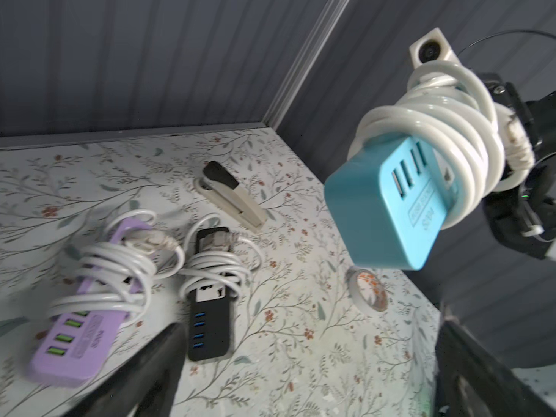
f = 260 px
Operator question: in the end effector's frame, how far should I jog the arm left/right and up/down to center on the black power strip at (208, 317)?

Aligning the claw with the black power strip at (208, 317) in the gripper frame takes 12.3 centimeters to the left and 17.9 centimeters down.

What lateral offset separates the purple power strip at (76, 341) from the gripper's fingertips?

For the purple power strip at (76, 341): 20.5 centimeters to the left.

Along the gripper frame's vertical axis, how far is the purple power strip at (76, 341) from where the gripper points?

Target offset 12.3 centimeters down.

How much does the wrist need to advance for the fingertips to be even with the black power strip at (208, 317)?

Looks like 14.8 centimeters.

